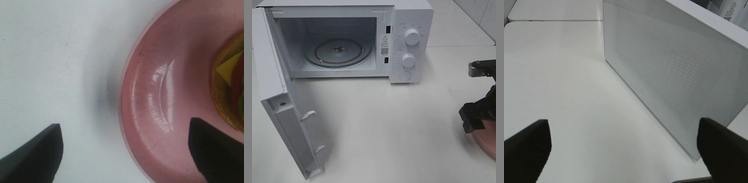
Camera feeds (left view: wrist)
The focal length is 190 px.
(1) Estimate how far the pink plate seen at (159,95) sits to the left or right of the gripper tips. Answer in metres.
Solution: Approximately 0.038m right.
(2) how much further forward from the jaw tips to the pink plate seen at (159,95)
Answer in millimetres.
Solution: Looks like 67mm.
